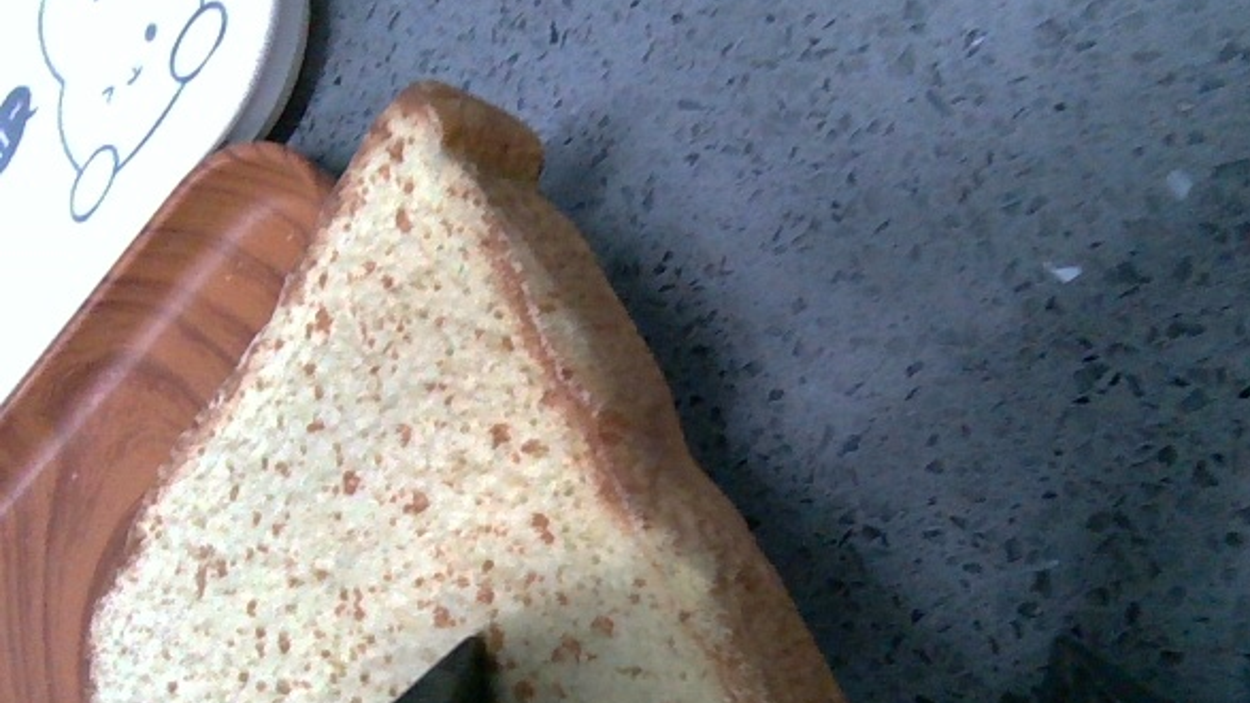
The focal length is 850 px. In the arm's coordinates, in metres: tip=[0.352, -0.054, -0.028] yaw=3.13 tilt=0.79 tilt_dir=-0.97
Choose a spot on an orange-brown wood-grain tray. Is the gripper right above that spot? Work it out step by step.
Orange-brown wood-grain tray: at (96, 416)
Spot straight below the gripper: (748, 659)
Error right in the picture ≈ -0.168 m
Error up in the picture ≈ 0.041 m
Picture right, in the arm's axes = (cos(yaw), sin(yaw)) = (cos(3.13), sin(3.13)) = (-1.000, 0.012)
Picture up, in the arm's axes = (-sin(yaw), cos(yaw)) = (-0.012, -1.000)
Move = error right × picture right + error up × picture up = -0.168 × (-1.000, 0.012) + 0.041 × (-0.012, -1.000) = (0.168, -0.043) m
New position = tip + move = (0.352, -0.054) + (0.168, -0.043) = (0.520, -0.097) m
Distance to move = √(0.168² + (-0.043)²) = 0.173 m
Lined up (within 0.02 m)? 0.173 ≥ 0.02, so no
